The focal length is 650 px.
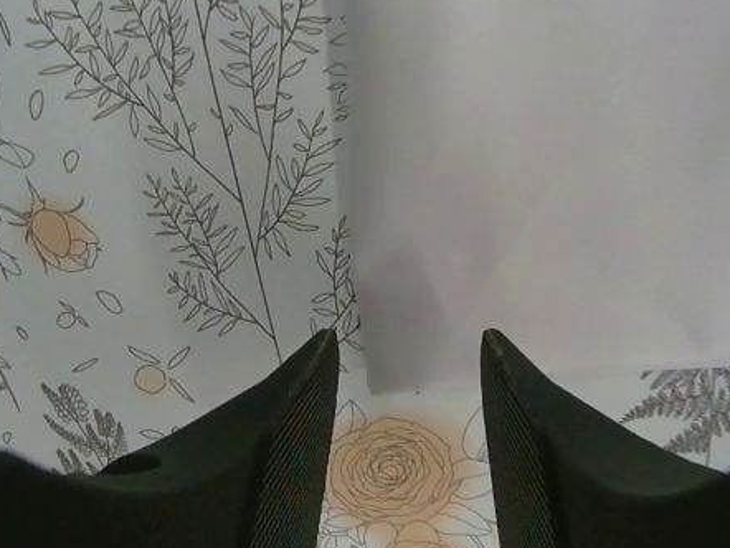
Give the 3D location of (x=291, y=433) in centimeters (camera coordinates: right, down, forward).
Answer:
(-1.0, 2.3, 9.5)

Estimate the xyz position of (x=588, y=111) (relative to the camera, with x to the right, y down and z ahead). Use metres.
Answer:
(0.058, -0.042, 0.162)

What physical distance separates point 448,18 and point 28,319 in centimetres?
14.0

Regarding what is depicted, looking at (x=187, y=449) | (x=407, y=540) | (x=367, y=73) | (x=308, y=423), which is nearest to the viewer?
(x=187, y=449)

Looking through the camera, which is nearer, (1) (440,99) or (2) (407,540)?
(1) (440,99)

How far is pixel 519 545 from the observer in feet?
0.303

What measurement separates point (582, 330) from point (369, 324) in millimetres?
61

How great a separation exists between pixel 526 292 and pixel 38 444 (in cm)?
15.1

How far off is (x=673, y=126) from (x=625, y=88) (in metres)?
0.017

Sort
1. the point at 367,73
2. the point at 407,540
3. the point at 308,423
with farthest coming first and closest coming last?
the point at 407,540 > the point at 367,73 > the point at 308,423

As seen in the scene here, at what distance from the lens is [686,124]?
0.532 ft

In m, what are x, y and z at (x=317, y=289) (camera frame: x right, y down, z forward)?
(-0.013, 0.004, 0.182)

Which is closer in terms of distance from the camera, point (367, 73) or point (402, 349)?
point (367, 73)

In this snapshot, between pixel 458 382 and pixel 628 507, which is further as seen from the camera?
pixel 458 382

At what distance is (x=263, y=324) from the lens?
0.609 ft

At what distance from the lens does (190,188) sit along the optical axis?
0.173 meters

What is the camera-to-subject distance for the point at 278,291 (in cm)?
18.2

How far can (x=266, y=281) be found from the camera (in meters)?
0.181

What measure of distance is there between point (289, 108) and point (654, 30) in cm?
9.3

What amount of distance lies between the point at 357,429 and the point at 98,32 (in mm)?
128

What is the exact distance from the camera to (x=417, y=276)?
0.179 meters

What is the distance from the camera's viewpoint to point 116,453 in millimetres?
202

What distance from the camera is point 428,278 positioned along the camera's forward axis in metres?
0.179
